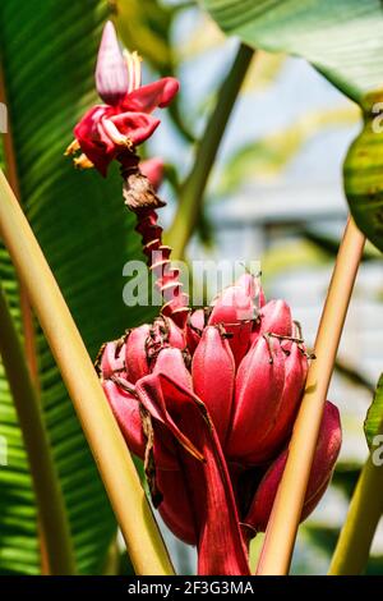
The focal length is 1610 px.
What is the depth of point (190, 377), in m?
1.15
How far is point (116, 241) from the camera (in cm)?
156.7
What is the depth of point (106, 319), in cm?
158.0
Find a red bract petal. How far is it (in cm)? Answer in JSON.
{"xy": [202, 478], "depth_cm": 113.2}
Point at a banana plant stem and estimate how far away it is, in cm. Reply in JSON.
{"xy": [310, 409], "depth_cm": 114.3}
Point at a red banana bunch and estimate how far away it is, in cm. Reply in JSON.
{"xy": [217, 418], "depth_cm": 115.3}
